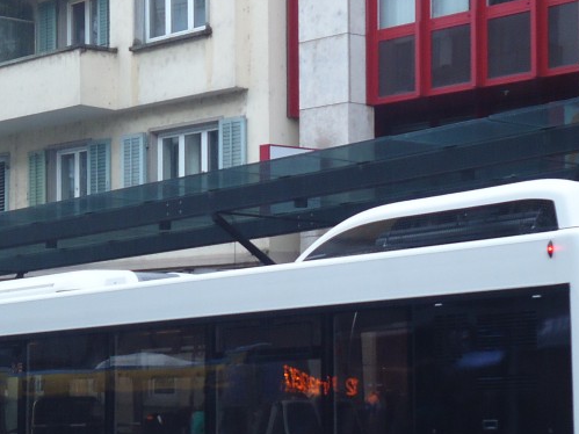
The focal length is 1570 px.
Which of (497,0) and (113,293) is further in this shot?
(497,0)

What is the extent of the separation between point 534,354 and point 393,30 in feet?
48.2

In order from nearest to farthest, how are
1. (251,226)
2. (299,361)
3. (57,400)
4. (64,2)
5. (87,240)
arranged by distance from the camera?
(299,361)
(57,400)
(251,226)
(87,240)
(64,2)

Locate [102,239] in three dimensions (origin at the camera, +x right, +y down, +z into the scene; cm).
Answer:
(-269, 33, 2269)

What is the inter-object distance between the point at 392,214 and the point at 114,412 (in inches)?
148

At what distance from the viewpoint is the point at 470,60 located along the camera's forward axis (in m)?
23.9

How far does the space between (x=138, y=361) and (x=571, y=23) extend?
10.6 m

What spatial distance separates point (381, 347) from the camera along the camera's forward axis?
39.9 ft

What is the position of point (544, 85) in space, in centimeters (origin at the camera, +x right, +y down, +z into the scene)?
(381, -196, 2352)

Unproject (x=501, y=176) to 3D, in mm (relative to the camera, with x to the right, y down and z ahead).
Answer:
(2185, -411, 16183)

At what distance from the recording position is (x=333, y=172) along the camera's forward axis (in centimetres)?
1661

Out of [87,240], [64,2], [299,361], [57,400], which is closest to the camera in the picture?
[299,361]

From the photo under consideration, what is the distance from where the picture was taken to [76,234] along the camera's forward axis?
20.4m

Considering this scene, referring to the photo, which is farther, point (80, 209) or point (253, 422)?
point (80, 209)

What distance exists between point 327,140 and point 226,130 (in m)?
2.52

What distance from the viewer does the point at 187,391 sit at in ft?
45.8

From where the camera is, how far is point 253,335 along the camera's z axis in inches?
523

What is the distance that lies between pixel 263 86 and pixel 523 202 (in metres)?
15.5

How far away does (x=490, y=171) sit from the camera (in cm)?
1612

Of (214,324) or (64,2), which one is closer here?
(214,324)

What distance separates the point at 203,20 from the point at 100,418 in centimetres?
1396

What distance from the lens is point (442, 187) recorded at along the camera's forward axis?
16.8 metres

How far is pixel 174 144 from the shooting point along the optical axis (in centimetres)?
2846
